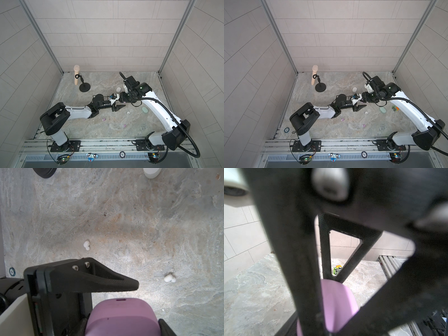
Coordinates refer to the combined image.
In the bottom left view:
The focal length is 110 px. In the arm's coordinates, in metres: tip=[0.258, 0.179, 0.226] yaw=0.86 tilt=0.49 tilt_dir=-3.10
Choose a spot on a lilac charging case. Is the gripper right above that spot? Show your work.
Lilac charging case: pixel (122, 319)
Spot straight below the gripper: (121, 323)
Gap right in the picture ≈ 0.006 m
Gap up in the picture ≈ 0.014 m
Picture right, in the arm's axes = (cos(yaw), sin(yaw)) = (cos(0.86), sin(0.86)) = (0.652, 0.758)
Picture up, in the arm's axes = (-sin(yaw), cos(yaw)) = (-0.758, 0.652)
Move = gap right × picture right + gap up × picture up = 0.006 × (0.652, 0.758) + 0.014 × (-0.758, 0.652) = (-0.007, 0.014) m
Target = tip + move = (0.258, 0.179) + (-0.007, 0.014) = (0.251, 0.193) m
Length of the move = √((-0.007)² + 0.014²) = 0.016 m
Lined up (within 0.02 m)? 0.016 < 0.02, so yes
